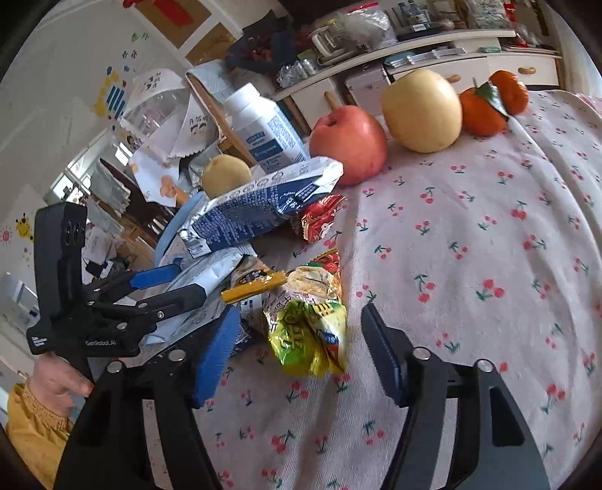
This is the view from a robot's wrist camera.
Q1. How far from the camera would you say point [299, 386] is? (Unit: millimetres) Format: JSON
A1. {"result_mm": 126}

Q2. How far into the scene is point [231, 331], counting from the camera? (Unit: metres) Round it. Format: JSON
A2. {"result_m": 0.10}

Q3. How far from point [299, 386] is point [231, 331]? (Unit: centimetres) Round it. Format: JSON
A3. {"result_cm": 6}

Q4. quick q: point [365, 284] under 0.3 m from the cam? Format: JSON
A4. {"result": true}

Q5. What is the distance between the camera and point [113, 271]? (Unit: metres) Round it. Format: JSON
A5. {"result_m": 2.31}

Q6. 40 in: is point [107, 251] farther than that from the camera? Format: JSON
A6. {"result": true}

